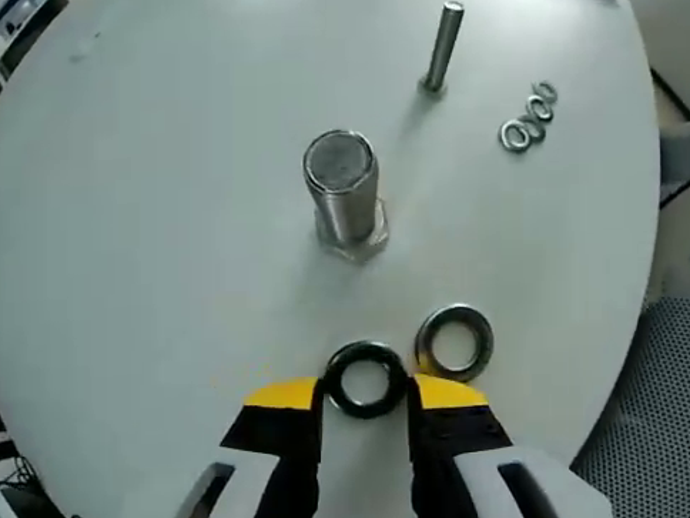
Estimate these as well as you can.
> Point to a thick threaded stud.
(342, 187)
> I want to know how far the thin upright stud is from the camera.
around 4.2 inches
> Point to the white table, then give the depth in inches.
(141, 211), 5.9 inches
